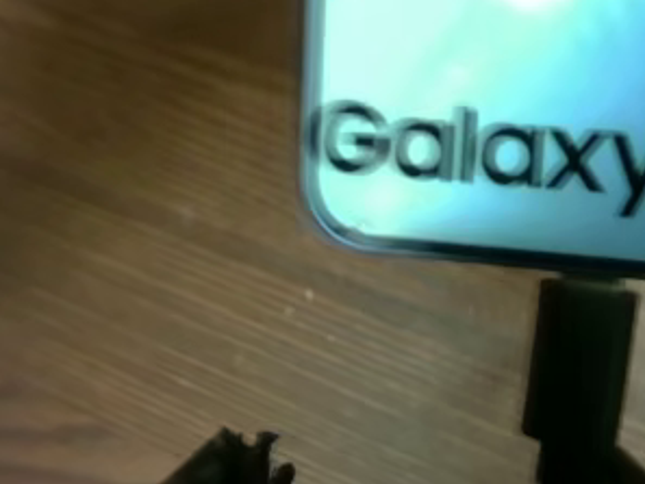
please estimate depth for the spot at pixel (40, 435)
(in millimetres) Close to 313 mm.
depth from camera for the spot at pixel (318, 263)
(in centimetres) I'd estimate 29.1 cm.
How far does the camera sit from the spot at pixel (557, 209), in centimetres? The camera is 8.0 cm from the spot at pixel (557, 209).
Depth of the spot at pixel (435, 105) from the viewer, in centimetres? Estimated at 8.3 cm.
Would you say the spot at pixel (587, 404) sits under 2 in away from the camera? No
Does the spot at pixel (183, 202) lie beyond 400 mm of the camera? No
